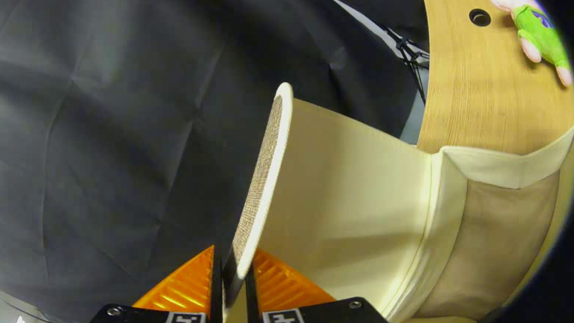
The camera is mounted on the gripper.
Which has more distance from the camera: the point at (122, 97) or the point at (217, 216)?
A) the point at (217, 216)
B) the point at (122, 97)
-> A
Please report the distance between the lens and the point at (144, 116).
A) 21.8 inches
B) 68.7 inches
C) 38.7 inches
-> A
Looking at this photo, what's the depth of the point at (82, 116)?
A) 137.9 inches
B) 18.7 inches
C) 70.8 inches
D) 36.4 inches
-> B
